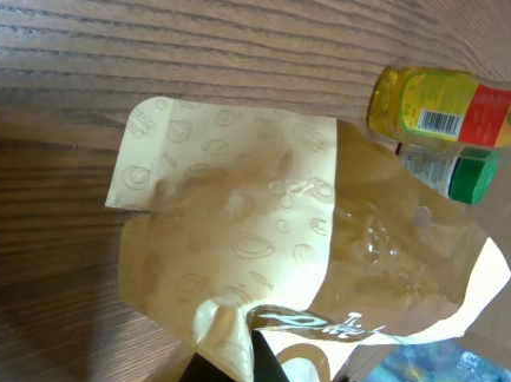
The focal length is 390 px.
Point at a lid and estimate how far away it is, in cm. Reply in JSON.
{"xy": [473, 171], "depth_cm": 36.4}
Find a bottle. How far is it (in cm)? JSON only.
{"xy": [460, 116], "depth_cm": 28.7}
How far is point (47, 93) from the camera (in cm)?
14.5
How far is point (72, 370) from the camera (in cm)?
20.1
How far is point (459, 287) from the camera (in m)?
0.108
